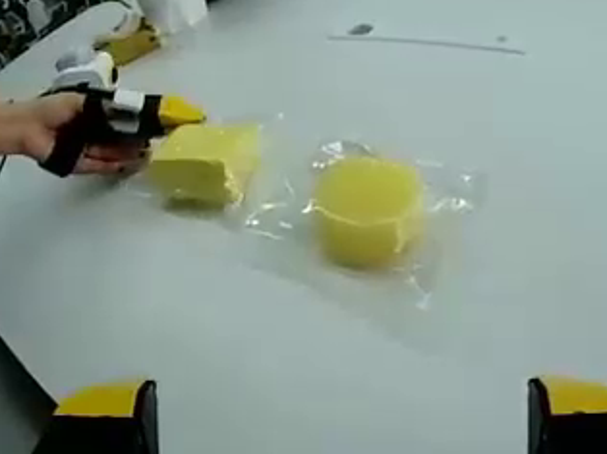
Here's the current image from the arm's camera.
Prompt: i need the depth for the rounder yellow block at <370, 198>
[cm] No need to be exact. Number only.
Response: 27

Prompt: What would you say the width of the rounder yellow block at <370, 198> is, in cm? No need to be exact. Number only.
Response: 7

